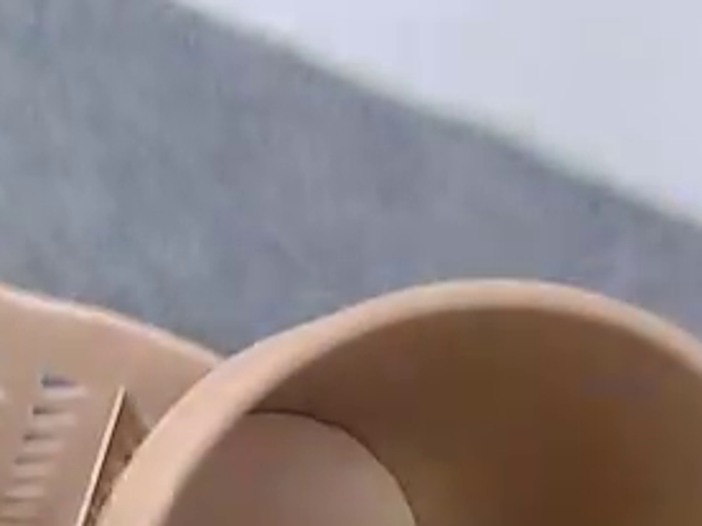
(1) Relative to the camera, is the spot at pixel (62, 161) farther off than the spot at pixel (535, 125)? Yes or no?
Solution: No.
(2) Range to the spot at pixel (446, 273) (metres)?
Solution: 0.449
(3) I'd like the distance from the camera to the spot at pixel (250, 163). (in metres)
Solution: 0.441
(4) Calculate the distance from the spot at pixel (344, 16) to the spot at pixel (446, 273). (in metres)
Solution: 0.108
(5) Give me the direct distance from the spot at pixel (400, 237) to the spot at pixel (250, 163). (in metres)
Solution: 0.064
